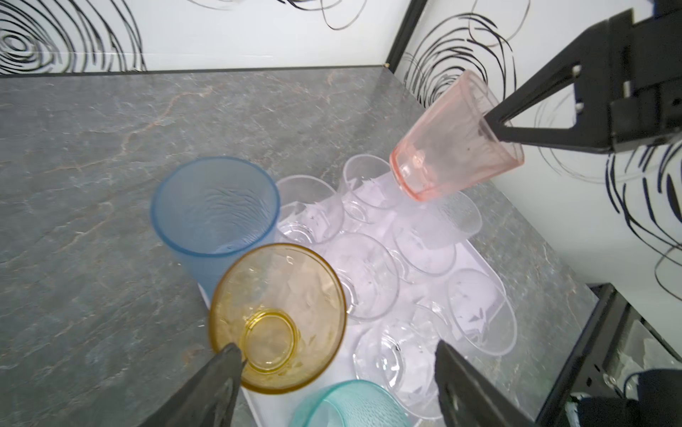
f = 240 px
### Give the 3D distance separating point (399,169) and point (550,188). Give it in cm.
49.5 centimetres

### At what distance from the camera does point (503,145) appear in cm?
18.2 centimetres

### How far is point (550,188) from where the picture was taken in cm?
51.7 centimetres

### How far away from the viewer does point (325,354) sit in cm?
14.7 centimetres

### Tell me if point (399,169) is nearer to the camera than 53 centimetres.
Yep

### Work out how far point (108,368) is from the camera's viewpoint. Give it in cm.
21.5 centimetres

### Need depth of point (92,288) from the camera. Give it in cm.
24.0 centimetres

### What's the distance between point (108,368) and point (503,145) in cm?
37.9 centimetres

